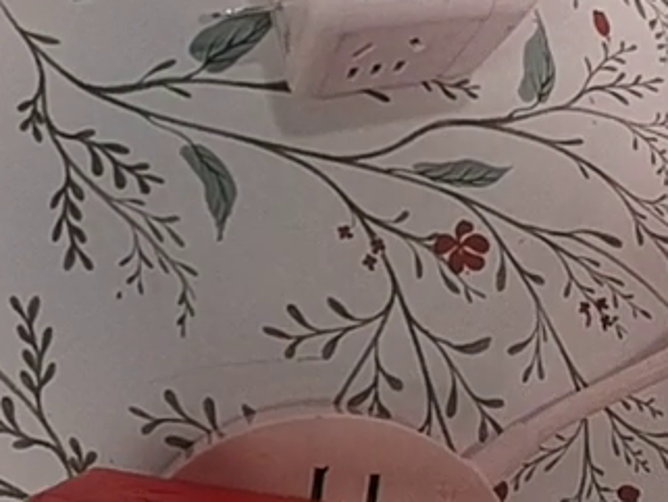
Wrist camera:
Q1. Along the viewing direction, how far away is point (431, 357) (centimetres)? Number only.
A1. 19.3

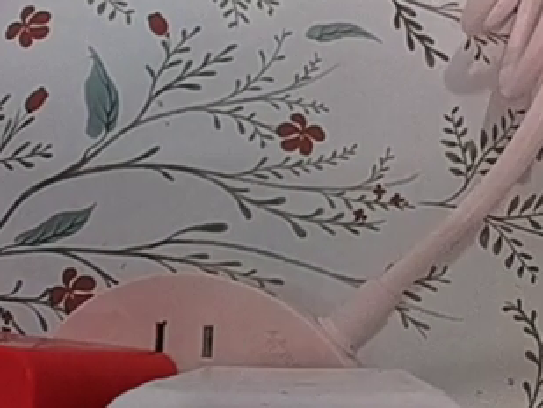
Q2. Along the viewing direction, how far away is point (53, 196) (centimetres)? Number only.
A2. 18.7

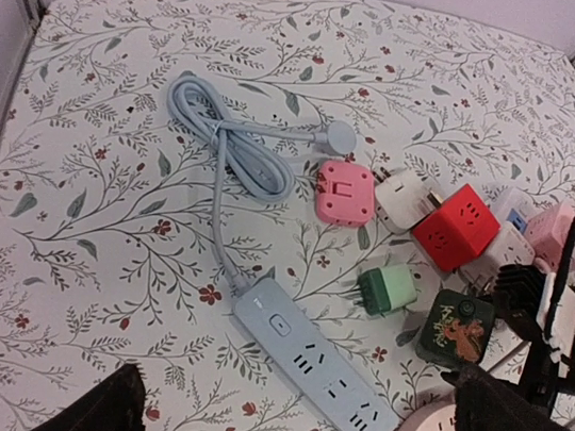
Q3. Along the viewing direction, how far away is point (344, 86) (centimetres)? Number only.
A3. 43.4

